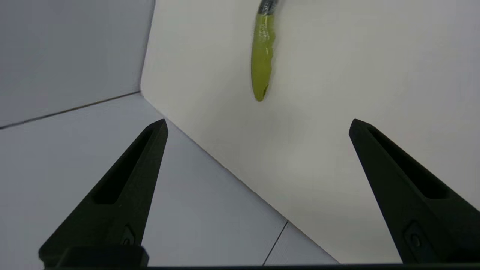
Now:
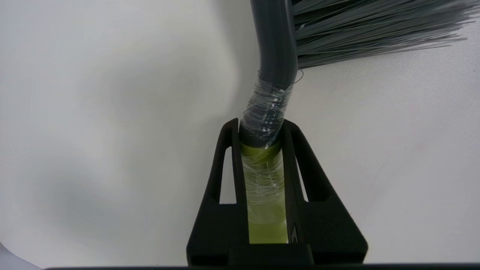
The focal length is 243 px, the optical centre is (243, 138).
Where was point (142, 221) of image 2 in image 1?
[211, 79]
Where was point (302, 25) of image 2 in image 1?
out of view
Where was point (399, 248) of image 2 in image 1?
[331, 89]
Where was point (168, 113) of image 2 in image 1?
[233, 14]
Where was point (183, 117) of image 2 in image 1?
[239, 16]
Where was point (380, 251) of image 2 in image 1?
[323, 92]
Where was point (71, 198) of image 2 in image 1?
[179, 66]
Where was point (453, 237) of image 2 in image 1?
[355, 80]
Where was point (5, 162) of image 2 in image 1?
[153, 46]
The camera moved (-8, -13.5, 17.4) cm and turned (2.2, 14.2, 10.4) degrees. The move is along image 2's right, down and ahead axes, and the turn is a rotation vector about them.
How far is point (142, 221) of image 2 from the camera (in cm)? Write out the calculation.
Match in image 1: (211, 79)
Lens distortion: small
Corrected for the turn = (211, 79) rotated by (-2.2, -14.2, -10.4) degrees = (137, 98)
Disparity in y = 98 − 221 = -123 px
Pixels from centre = 98 − 138 = -40 px
Depth = (focal length × move down − pixels from centre × move ahead) / disparity = (243 × (-13.5) − (-40) × 17.4) / (-123) = (-3280.5 − (-696)) / (-123) = -2584.5 / (-123) = 21.0 cm
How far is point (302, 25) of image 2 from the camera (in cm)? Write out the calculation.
Match in image 1: out of view, so can't triangulate
Depth ≈ 10.3 cm
